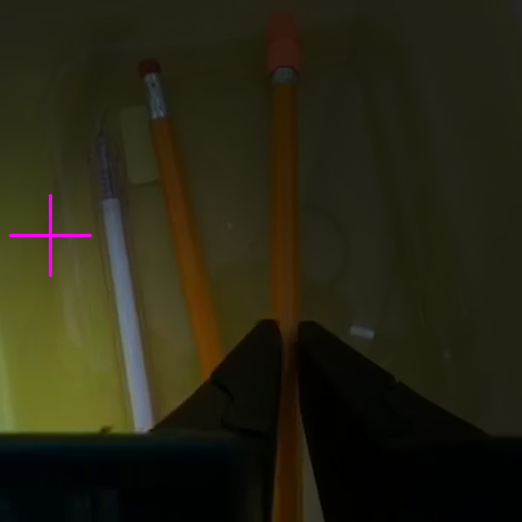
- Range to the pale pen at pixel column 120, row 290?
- about 0.135 m
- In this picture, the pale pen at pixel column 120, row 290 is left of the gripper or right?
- left
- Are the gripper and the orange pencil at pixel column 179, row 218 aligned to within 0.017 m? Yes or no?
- no
